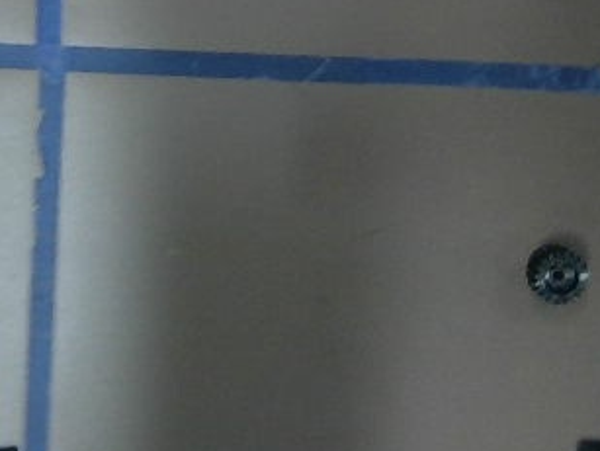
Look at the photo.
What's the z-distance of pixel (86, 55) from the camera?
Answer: 0.30 m
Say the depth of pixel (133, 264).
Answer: 0.32 m
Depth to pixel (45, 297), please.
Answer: 0.32 m
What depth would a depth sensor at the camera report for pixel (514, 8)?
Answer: 0.31 m
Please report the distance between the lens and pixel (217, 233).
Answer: 0.32 m
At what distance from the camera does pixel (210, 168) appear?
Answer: 0.31 m
